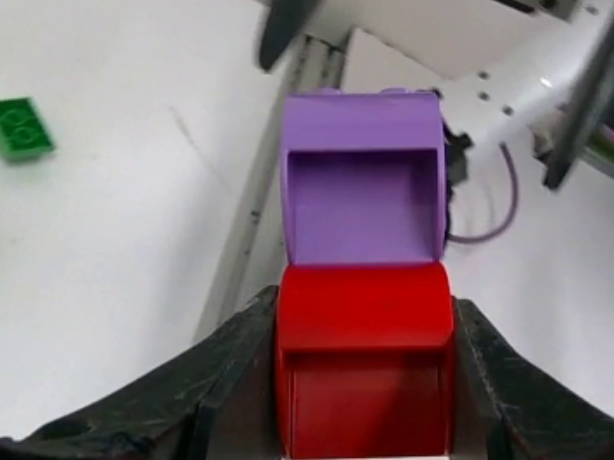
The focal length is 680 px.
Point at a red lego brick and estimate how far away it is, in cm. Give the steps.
Position in the image: (364, 332)
Edge pixels: (364, 268), (364, 457)
Size in pixels = 457 - 268 = 189 px
Physical size ≈ 3.6 cm
Distance from the camera = focal length × physical size / size in pixels = 680 × 3.6 / 189 = 13.0 cm
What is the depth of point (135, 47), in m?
0.614
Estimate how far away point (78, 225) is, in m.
0.488
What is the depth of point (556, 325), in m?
0.724
